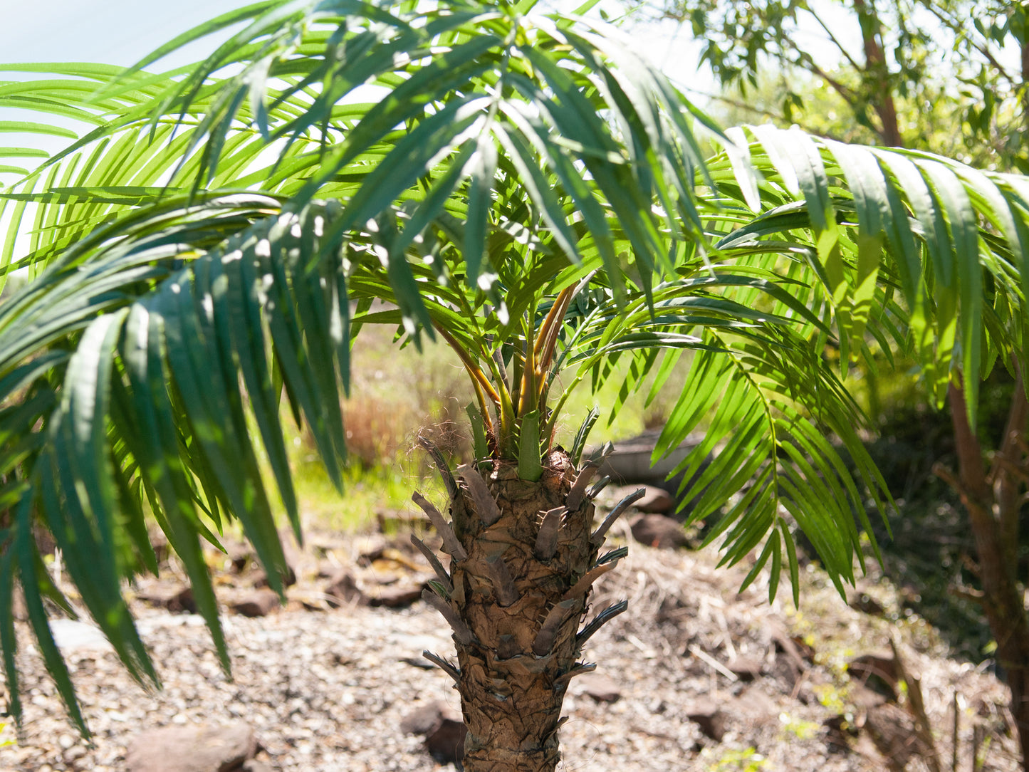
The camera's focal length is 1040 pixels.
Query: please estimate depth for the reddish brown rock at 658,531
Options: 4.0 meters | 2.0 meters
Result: 4.0 meters
